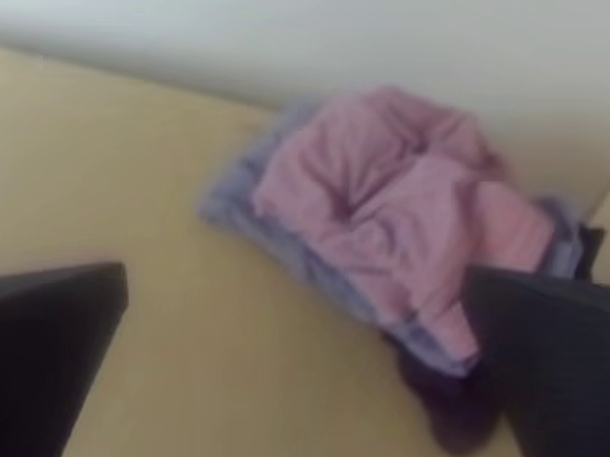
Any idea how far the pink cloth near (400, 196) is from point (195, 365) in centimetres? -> 19.3 cm.
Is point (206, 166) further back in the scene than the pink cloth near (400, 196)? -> Yep.
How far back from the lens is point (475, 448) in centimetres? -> 35.6 cm.
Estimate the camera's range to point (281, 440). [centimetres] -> 35.9 cm.
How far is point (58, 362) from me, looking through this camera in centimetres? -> 8.1 cm.
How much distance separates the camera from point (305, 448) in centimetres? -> 35.8 cm.
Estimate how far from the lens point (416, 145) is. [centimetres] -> 41.8 cm.
